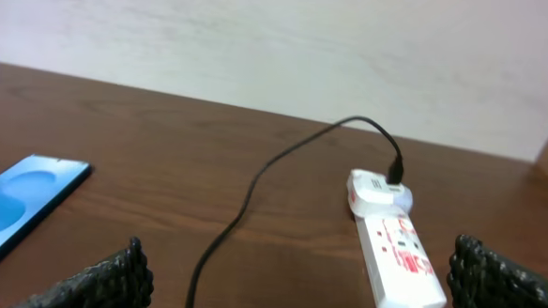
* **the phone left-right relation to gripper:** Left.
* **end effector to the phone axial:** 21 centimeters.
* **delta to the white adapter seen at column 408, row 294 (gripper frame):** Right 10 centimeters / down 15 centimeters / forward 13 centimeters.
